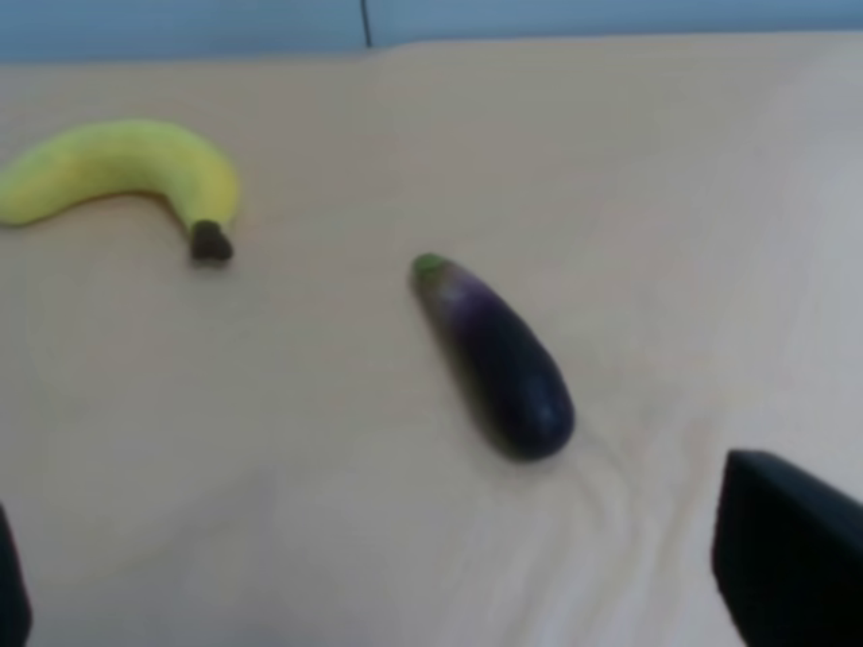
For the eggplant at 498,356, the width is 5.5cm.
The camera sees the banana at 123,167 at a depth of 58.4cm.
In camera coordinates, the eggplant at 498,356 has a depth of 45.4cm.
